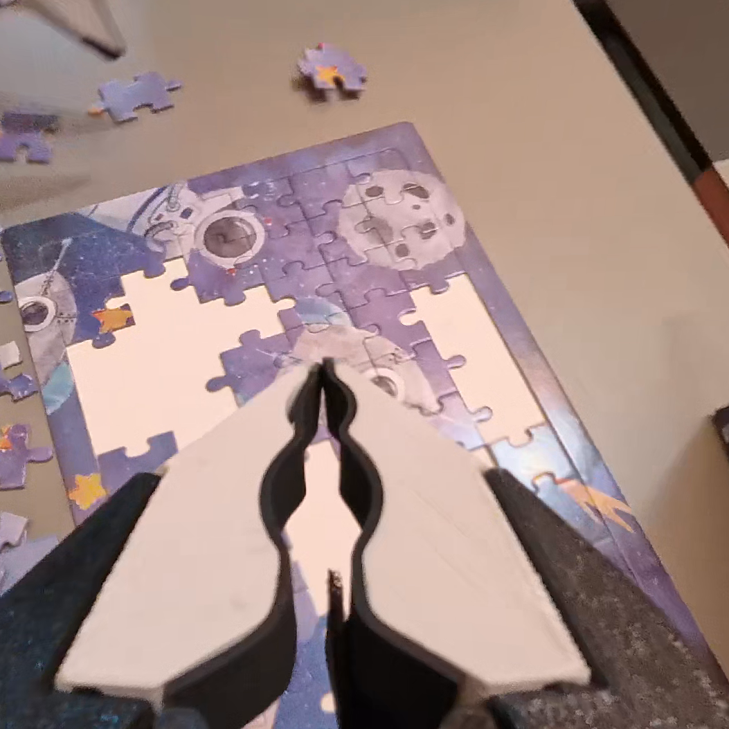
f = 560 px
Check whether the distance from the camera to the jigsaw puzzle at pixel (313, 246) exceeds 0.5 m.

no

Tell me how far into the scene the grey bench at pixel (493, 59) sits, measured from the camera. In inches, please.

That's 13.6 in.

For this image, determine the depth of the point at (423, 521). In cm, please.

About 8.4 cm from the camera.

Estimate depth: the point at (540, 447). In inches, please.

Somewhere near 9.7 in.

